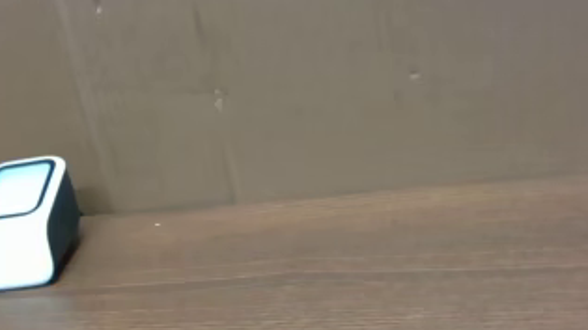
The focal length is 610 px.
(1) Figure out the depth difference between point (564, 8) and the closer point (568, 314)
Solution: 0.152 m
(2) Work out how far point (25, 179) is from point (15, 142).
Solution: 0.117 m
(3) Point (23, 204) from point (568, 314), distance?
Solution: 0.460 m
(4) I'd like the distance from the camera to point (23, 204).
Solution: 0.547 m
